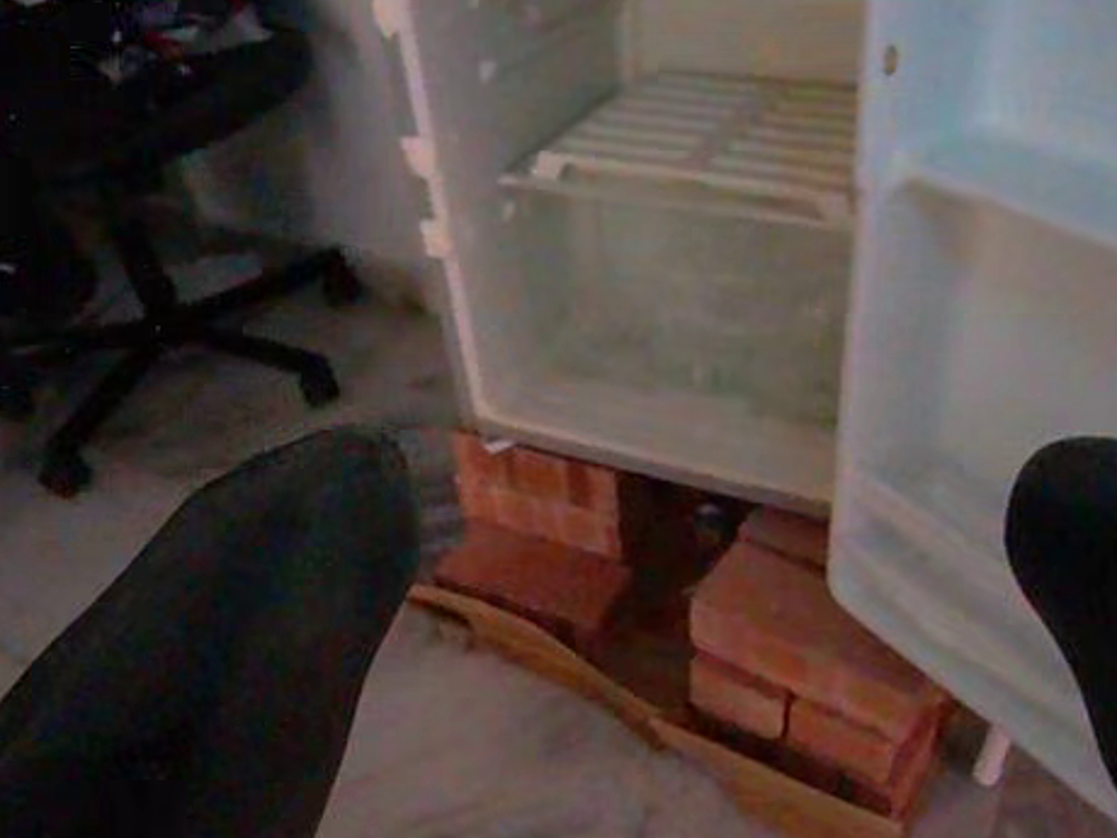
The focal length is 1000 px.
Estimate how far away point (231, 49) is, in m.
1.256
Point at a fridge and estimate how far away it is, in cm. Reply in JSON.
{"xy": [1067, 168], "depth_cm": 49.8}
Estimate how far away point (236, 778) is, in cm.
6.9
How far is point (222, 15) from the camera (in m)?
1.273
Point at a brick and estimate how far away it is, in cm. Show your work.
Pixel: (727, 695)
Edge pixels: (691, 678), (785, 718)
Size in pixels = sqrt((785 - 691)^2 + (718 - 678)^2) = 102 px
True size: about 9.0 cm
Depth = focal length * true size / size in pixels = 1000 * 9.0 / 102 = 88.2 cm
